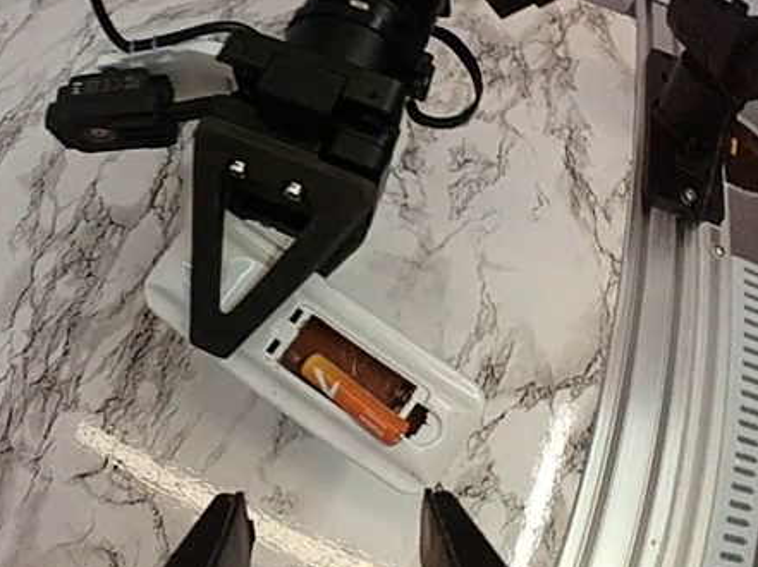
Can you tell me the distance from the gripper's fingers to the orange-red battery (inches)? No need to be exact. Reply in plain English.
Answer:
Around 4 in, I'd say.
